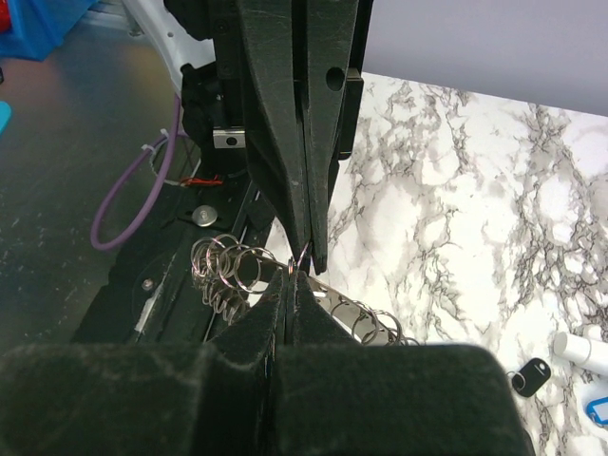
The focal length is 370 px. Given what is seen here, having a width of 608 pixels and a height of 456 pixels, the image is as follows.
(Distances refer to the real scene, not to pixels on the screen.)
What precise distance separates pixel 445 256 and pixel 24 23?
26.17 inches

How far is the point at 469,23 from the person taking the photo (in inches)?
21.64

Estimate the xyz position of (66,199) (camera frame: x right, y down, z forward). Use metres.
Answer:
(-0.296, -0.038, 0.455)

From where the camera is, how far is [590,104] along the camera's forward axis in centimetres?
60.2

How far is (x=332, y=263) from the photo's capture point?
1.395 ft

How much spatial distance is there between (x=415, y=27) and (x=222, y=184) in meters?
0.389

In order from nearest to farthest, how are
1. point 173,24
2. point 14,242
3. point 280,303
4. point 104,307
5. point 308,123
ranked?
point 280,303
point 308,123
point 173,24
point 104,307
point 14,242

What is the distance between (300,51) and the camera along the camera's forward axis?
0.150 metres

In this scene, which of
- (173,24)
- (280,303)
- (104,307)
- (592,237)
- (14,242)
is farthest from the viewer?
(592,237)

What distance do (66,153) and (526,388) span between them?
0.606m

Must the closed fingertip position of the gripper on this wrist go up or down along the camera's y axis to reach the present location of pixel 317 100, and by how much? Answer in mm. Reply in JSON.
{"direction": "up", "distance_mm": 72}

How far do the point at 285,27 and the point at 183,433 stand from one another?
0.471ft

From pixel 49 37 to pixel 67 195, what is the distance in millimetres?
316

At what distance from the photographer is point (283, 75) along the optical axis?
0.477 ft

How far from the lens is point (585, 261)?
440 millimetres

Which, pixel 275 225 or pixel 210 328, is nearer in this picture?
pixel 210 328

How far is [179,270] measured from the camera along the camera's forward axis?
41.1 cm

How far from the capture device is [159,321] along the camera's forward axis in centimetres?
38.0

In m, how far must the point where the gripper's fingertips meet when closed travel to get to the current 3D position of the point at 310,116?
0.066

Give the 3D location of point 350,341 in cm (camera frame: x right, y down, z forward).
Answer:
(1.0, 2.4, 8.1)

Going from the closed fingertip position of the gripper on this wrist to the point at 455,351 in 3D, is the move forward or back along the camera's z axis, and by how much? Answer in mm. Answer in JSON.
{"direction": "back", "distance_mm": 115}

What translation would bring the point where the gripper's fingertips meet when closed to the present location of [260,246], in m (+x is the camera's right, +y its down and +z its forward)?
(-0.047, -0.001, 0.285)

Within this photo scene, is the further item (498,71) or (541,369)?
(498,71)

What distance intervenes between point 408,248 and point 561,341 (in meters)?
0.178

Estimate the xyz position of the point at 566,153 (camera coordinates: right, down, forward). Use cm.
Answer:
(37.6, -11.1, 53.4)

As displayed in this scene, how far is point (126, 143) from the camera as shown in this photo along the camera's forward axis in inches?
19.92
